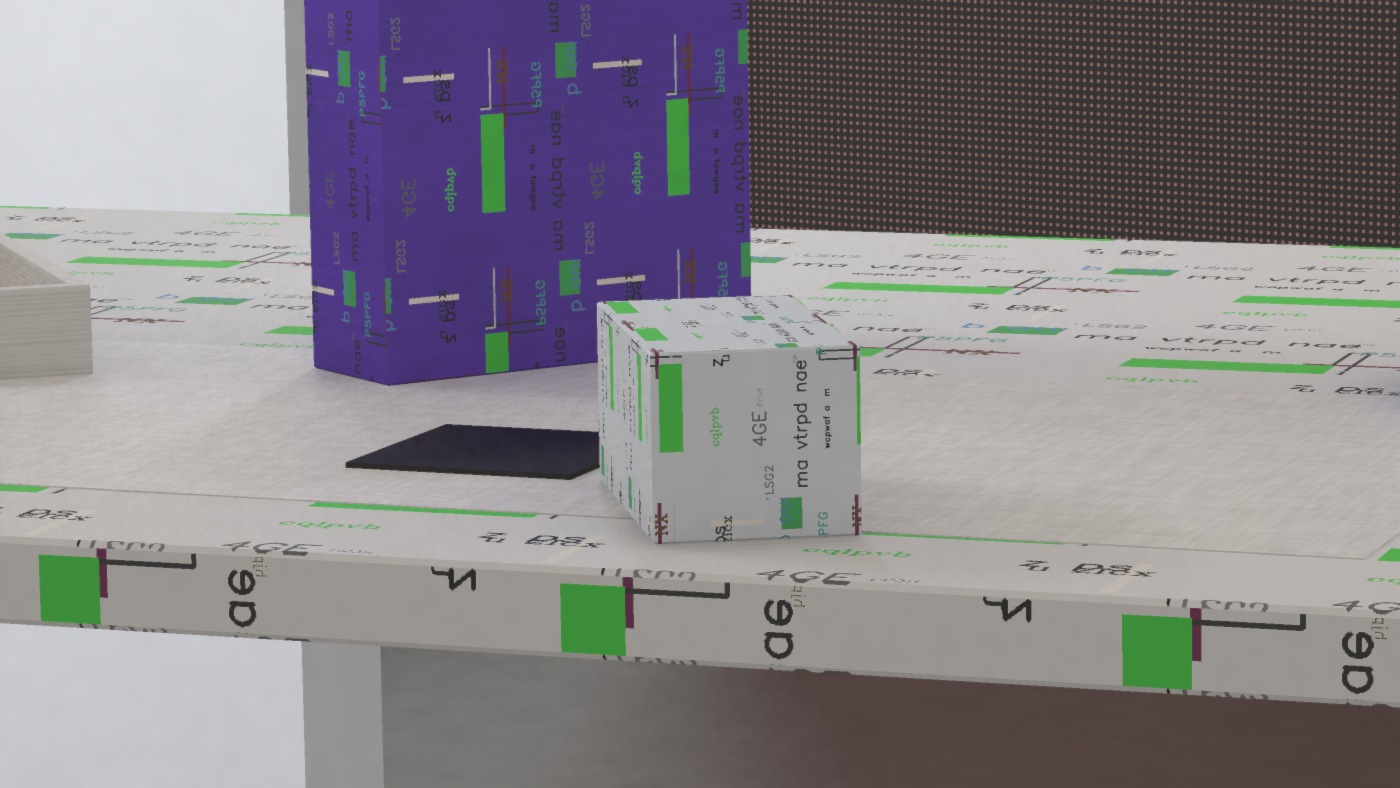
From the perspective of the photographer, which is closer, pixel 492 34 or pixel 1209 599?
pixel 1209 599

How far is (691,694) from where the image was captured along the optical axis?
5.419 metres

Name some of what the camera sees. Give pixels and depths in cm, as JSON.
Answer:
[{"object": "tile", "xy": [490, 452], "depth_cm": 184.5}]

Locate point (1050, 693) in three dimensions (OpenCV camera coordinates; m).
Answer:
(0.364, 0.311, 5.398)

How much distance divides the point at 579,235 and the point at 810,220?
4079mm

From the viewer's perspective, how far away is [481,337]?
2.032 metres

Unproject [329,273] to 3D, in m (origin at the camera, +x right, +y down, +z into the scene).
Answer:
(-0.146, -0.047, 2.042)

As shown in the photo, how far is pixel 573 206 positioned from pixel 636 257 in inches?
1.45

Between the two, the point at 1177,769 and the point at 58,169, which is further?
the point at 1177,769

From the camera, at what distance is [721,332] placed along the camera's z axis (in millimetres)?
1710

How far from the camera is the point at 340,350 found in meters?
2.041

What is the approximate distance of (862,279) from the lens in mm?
2297

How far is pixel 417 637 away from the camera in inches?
65.54

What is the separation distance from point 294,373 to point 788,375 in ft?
1.372

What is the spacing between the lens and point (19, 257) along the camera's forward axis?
2144 mm

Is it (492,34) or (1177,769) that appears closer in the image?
(492,34)

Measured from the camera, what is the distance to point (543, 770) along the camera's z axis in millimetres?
5085

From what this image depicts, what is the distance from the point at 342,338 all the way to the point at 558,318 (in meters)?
0.086
